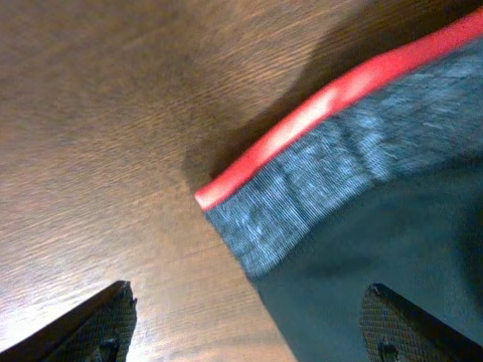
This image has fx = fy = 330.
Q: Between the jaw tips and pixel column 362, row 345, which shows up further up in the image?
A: The jaw tips are further up in the image.
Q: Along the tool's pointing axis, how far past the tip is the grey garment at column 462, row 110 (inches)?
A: It's 2.2 inches.
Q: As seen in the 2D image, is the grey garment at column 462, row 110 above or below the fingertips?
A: In the 2D image, the grey garment at column 462, row 110 is above the fingertips.
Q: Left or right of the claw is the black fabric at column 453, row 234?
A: The answer is right.
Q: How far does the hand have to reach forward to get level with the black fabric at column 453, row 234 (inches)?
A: 2.0 inches ahead.
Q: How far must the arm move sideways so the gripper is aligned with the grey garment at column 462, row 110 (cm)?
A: It's 8.4 centimetres to the right.
